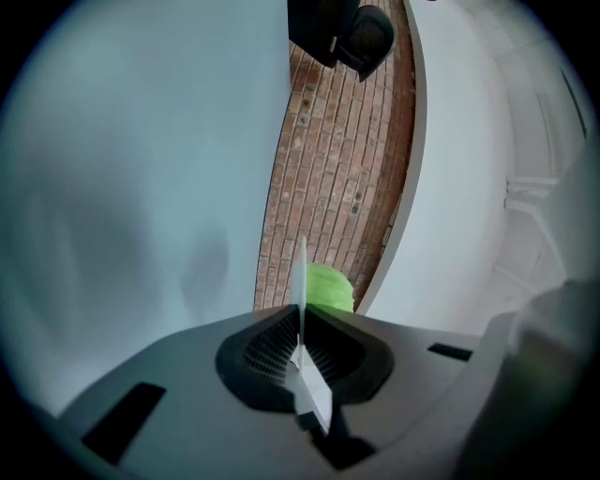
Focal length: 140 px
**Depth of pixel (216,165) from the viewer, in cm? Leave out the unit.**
18.6

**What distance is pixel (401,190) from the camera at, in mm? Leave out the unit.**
643

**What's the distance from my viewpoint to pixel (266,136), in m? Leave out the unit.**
0.386

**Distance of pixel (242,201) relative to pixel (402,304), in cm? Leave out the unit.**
101.1

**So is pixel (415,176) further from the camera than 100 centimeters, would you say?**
No

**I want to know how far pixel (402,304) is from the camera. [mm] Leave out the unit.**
717

